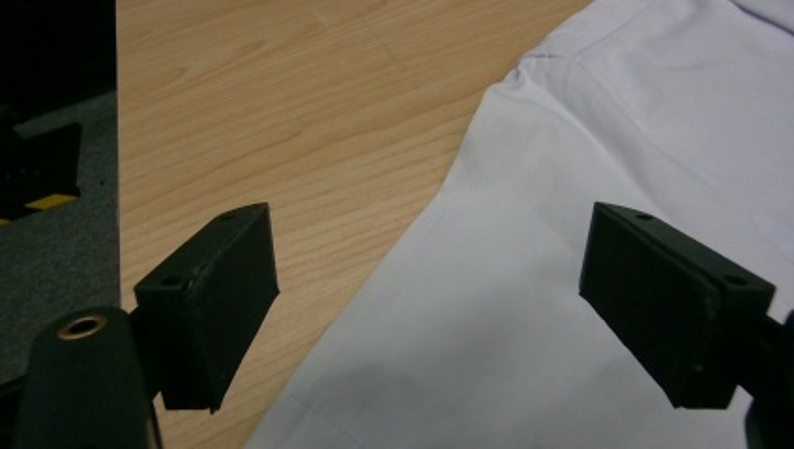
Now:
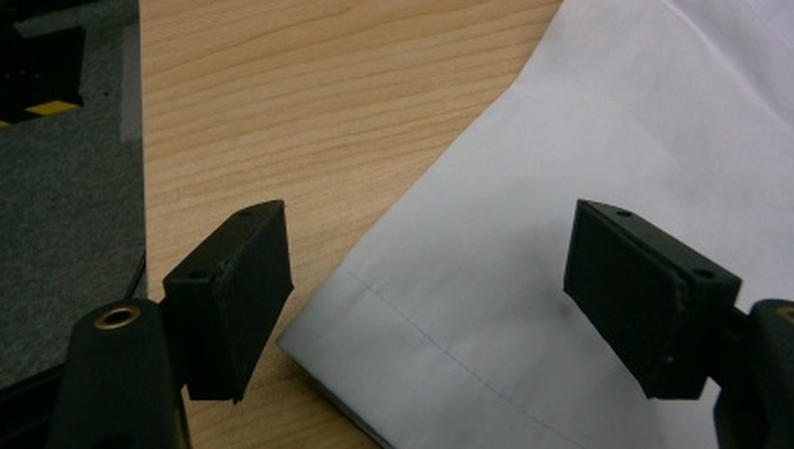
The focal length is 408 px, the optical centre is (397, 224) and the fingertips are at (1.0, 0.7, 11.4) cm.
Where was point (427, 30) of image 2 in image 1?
[364, 148]
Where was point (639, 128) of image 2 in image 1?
[545, 226]
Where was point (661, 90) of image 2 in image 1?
[561, 190]
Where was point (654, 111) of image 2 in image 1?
[556, 210]
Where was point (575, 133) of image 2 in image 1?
[493, 234]
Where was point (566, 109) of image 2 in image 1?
[484, 213]
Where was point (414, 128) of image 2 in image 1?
[354, 243]
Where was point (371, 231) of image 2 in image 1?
[319, 342]
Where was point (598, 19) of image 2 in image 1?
[507, 127]
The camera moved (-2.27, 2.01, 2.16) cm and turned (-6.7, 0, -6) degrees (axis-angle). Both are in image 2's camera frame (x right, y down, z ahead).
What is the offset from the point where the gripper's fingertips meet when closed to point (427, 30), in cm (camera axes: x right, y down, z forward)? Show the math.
Match in image 1: (364, 148)
Lens distortion: small
Without the rotation = (364, 148) rotated by (6.7, 0, 6) degrees = (374, 94)
Shift in y = 94 − 30 = 64 px
Pixels from centre = 94 − 224 = -130 px
Depth = (focal length × move down − pixels from centre × move ahead) / shift = (408 × 2.01 − (-130) × 2.16) / 64 = (820.08 − (-280.8)) / 64 = 1100.88 / 64 = 17.2 cm
Right of the camera = (x − centre x) × depth / focal length = (427 − 397) × 17.2 / 408 = 1.3 cm
Down from the camera = (y − centre y) × depth / focal length = (30 − 224) × 17.2 / 408 = -8.2 cm
Offset = (right, down, depth) − fingertips = (1.3, -8.2, 17.2) − (1.0, 0.7, 11.4) = (0.3, -8.9, 5.8) cm
Between the fingers? no
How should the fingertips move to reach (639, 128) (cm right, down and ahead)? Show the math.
Match in image 1: (545, 226)
Lens distortion: small
Without the rotation = (545, 226) rotated by (6.7, 0, 6) degrees = (547, 194)
Shift in x = 547 − 639 = -92 px
Pixels from centre = 547 − 397 = 150 px
Depth = (focal length × move right − pixels from centre × move ahead) / shift = (408 × (-2.27) − 150 × 2.16) / (-92) = (-926.16 − 324) / (-92) = -1250.16 / (-92) = 13.6 cm
Right of the camera ≈ 8.2 cm
Down from the camera ≈ -3.3 cm
Offset = (right, down, depth) − fingertips = (8.2, -3.3, 13.6) − (1.0, 0.7, 11.4) = (7.2, -4.0, 2.2) cm
Between the fingers? no
